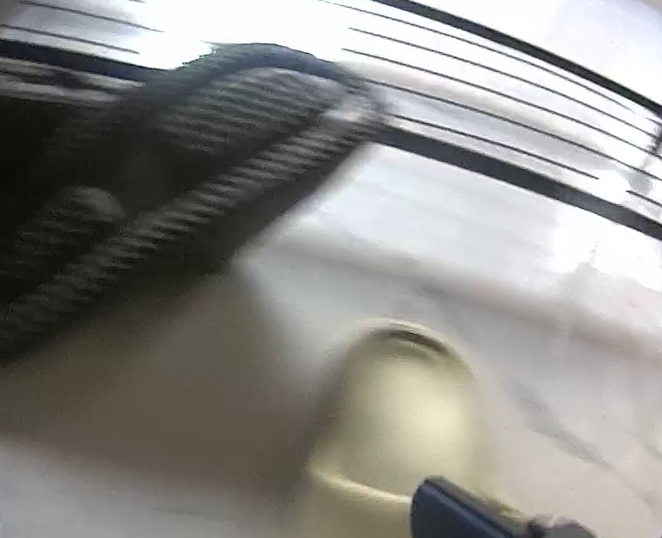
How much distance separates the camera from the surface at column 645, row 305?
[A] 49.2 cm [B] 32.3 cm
A
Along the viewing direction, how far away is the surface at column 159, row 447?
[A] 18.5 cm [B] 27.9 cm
B
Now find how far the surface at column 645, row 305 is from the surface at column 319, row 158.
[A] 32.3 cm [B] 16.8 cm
A
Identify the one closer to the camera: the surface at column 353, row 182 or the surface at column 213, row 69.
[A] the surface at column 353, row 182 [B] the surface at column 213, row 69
B
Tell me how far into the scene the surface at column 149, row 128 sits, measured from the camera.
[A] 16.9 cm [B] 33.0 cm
B
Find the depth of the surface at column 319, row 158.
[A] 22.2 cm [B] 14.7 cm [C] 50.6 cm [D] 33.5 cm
D
